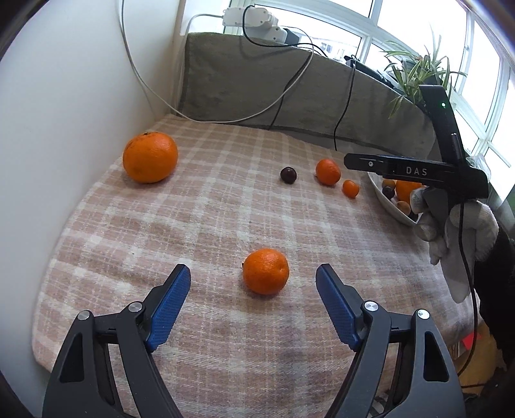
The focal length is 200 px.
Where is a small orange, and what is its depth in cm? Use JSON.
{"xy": [265, 269], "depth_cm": 13.8}
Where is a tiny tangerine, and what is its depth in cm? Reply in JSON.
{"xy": [351, 189], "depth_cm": 27.5}
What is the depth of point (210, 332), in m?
0.12
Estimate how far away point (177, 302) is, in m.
0.09
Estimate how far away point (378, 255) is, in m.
0.20
